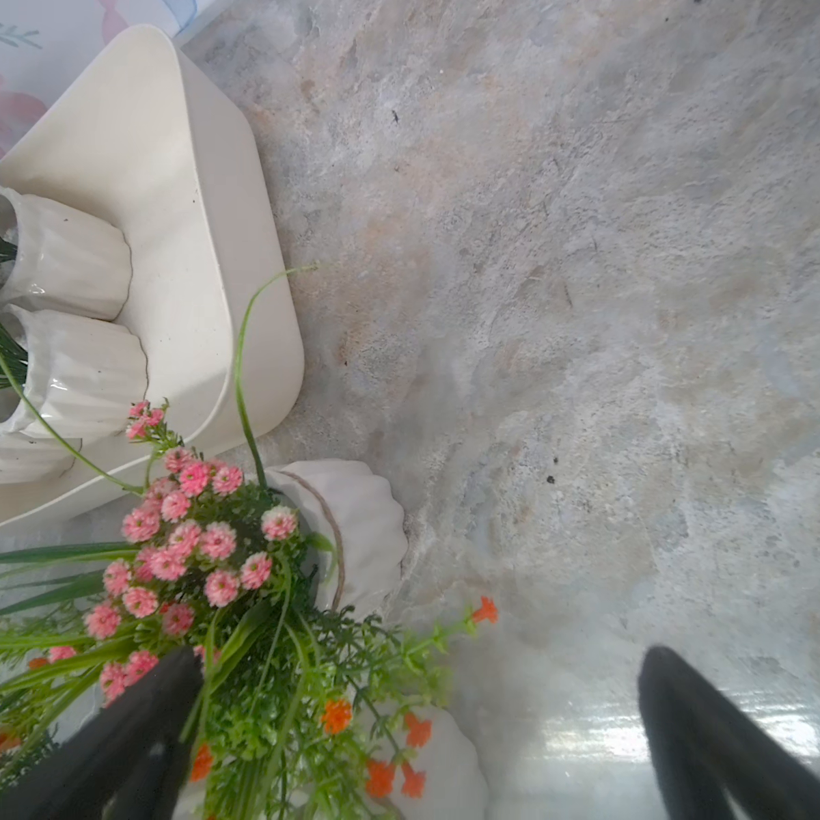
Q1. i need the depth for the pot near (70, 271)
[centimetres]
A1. ~35.8 centimeters

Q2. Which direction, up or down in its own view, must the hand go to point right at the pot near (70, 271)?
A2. up

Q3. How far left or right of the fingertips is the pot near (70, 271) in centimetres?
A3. 28.0 centimeters to the left

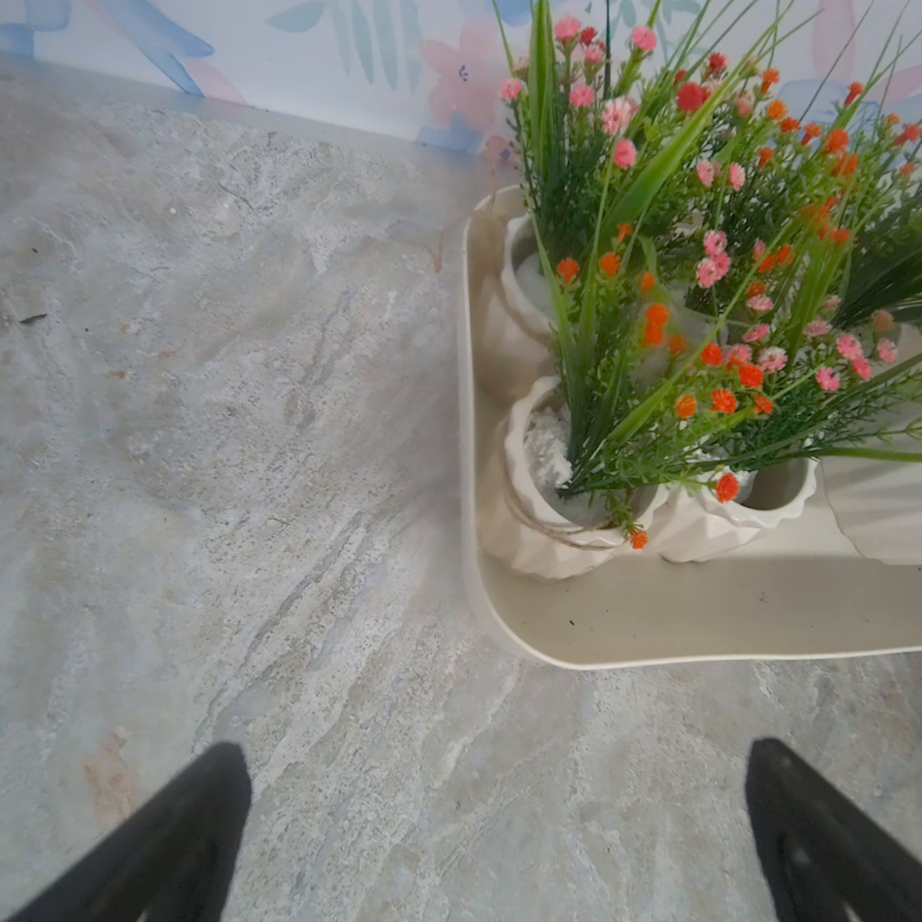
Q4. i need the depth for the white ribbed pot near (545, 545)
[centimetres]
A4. ~24.2 centimeters

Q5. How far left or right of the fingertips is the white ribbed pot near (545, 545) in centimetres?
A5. 2.2 centimeters to the right

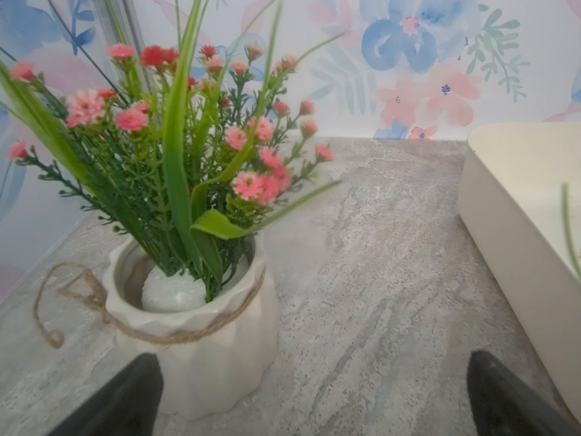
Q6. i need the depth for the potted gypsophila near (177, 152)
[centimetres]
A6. ~12.3 centimeters

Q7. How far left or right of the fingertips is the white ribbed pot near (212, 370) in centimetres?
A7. 5.2 centimeters to the left

